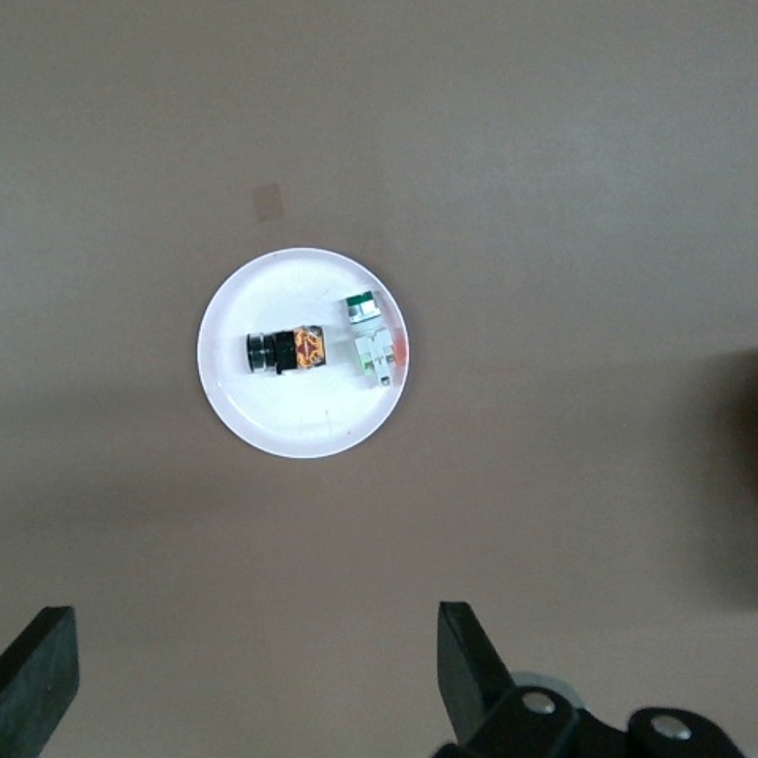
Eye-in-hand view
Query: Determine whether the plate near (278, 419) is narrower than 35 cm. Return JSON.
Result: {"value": true}
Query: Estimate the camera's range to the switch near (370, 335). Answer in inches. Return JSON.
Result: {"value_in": 20.3}
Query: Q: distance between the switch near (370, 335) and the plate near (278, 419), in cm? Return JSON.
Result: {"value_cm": 11.6}
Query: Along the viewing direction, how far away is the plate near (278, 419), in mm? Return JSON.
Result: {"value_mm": 559}
